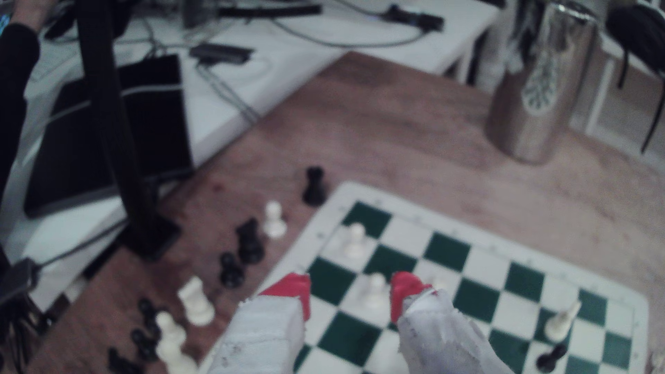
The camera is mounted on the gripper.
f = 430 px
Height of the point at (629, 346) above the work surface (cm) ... 0.0
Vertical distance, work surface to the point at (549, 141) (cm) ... 2.7
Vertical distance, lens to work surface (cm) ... 26.3
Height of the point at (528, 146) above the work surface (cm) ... 1.8
